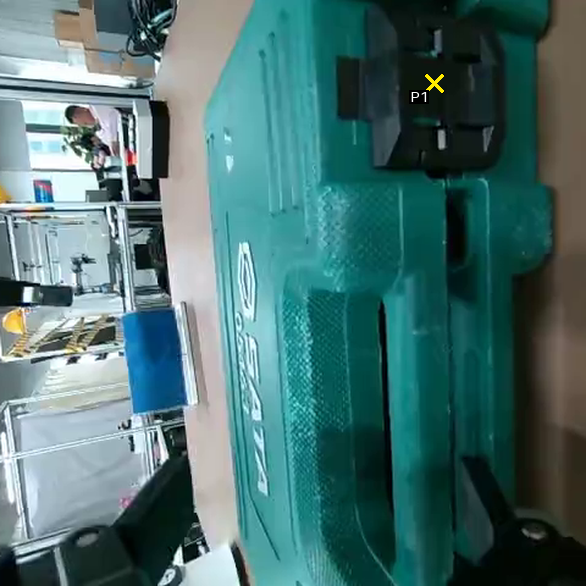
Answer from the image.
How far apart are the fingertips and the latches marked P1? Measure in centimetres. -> About 12.3 centimetres
